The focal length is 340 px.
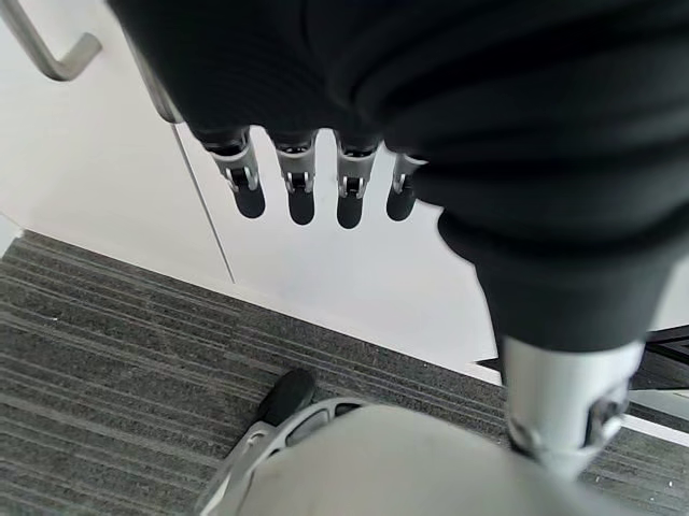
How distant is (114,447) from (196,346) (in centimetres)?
19.3

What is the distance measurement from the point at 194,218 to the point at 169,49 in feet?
1.10

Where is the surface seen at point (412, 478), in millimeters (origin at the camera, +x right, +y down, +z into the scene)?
(15, 52, 88)

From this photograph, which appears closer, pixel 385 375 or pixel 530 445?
pixel 530 445

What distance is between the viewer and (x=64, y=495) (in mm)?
518

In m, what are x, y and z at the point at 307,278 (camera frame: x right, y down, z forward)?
(-0.060, 0.002, 0.441)

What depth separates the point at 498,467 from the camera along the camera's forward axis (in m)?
0.08

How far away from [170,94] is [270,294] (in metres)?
0.51

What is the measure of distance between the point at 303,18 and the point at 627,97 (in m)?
0.04

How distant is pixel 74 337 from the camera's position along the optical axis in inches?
23.19

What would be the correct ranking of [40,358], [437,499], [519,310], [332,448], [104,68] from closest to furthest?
1. [519,310]
2. [437,499]
3. [332,448]
4. [104,68]
5. [40,358]

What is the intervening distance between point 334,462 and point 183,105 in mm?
104

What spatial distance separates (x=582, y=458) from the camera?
0.07 m

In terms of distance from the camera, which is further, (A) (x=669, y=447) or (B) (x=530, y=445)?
(A) (x=669, y=447)

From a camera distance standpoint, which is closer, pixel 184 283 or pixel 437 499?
pixel 437 499

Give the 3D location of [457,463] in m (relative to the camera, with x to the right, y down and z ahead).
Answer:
(0.026, 0.048, 0.087)

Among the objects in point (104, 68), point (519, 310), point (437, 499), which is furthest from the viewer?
point (104, 68)

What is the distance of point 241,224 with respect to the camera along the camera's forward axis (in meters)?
0.34

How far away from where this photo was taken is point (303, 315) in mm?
598

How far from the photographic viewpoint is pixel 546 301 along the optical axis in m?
0.05

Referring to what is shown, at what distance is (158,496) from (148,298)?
0.33 meters

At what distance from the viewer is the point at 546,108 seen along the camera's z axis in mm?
42

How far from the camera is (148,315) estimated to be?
61.2 centimetres
